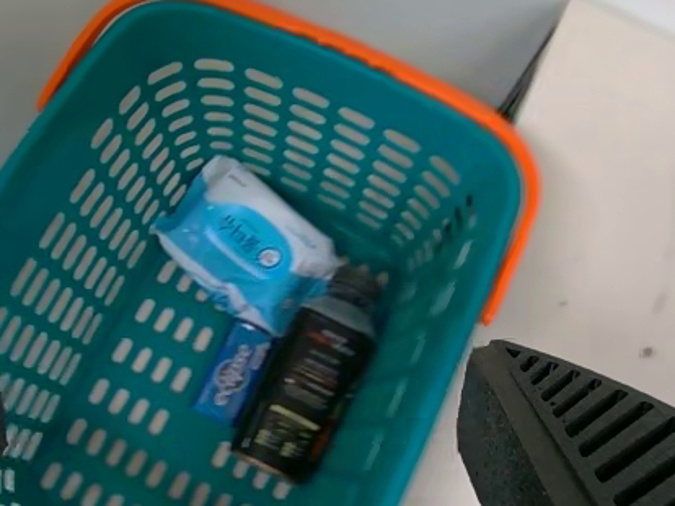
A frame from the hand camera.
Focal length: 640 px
Roughly how far is the small blue pack @ <233, 374> from the wet wipes pack @ <233, 235> in the actual scene in centimetres?

11

gripper aperture needed for the dark bottle @ <313, 371> in centimetres?

6

Figure out the length of the dark bottle @ <313, 371>. [centimetres]

16

